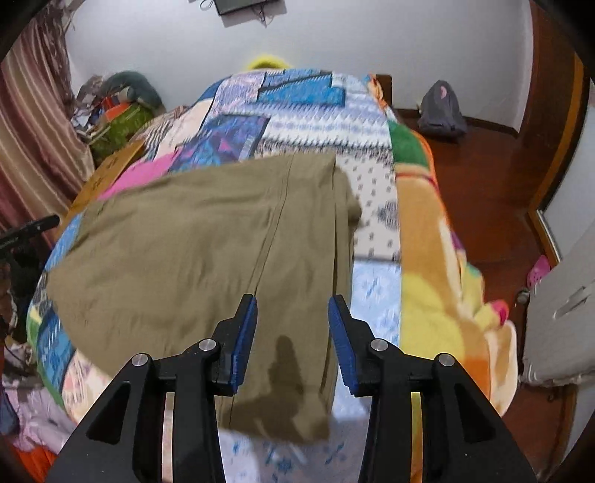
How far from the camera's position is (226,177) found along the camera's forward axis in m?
0.28

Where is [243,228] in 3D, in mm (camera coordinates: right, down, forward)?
(-47, -18, 224)

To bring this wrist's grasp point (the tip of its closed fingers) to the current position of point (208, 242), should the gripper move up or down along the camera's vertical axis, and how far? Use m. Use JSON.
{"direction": "up", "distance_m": 0.041}

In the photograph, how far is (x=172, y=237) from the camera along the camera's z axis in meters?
0.20

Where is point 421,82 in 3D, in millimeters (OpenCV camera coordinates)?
(900, -1135, 1092)

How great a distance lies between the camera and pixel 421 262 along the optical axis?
214 mm

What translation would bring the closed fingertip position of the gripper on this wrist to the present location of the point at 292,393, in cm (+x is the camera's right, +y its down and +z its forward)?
(0.0, 6.1, 0.1)

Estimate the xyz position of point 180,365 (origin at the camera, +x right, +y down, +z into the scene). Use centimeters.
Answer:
(-3.6, 3.9, 6.2)

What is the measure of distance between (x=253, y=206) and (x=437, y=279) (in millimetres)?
213

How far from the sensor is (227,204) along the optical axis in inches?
10.12

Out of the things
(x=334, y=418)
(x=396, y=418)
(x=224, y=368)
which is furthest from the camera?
(x=334, y=418)

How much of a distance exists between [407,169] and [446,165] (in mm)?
1044

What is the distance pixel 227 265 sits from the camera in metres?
0.19

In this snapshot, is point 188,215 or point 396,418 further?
point 188,215

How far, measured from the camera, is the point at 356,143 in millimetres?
341

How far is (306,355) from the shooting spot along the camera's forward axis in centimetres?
14.5

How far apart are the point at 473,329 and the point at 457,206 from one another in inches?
38.88

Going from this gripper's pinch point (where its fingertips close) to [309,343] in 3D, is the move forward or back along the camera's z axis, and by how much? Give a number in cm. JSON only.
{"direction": "forward", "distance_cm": 2.2}

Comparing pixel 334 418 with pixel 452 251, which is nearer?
pixel 334 418

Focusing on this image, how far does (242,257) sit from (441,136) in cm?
151.8

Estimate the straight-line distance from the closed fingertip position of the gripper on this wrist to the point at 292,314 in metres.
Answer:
0.04

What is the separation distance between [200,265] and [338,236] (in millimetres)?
130

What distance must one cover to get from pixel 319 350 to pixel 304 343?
12 millimetres

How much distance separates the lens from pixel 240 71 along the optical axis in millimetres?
1201

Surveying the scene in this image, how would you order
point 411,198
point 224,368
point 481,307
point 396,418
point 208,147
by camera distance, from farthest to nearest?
point 208,147 → point 411,198 → point 481,307 → point 224,368 → point 396,418

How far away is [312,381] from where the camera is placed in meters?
0.14

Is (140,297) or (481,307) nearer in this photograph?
(140,297)
